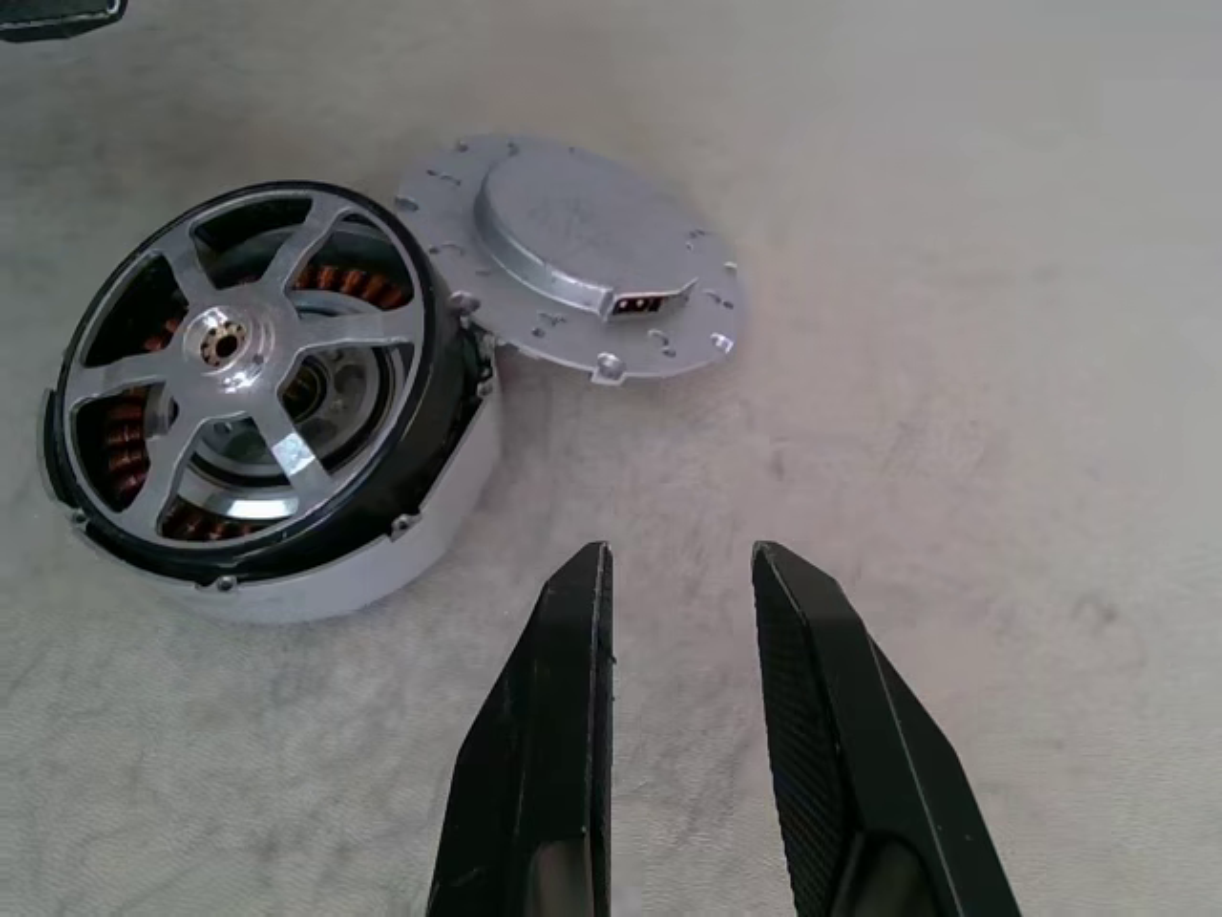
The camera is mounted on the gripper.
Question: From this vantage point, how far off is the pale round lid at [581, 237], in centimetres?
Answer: 17.8 centimetres

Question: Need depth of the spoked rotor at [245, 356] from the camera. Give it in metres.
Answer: 0.139 metres

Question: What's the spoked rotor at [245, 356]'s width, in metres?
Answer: 0.079 metres

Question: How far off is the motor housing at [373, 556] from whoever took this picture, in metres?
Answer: 0.140 metres

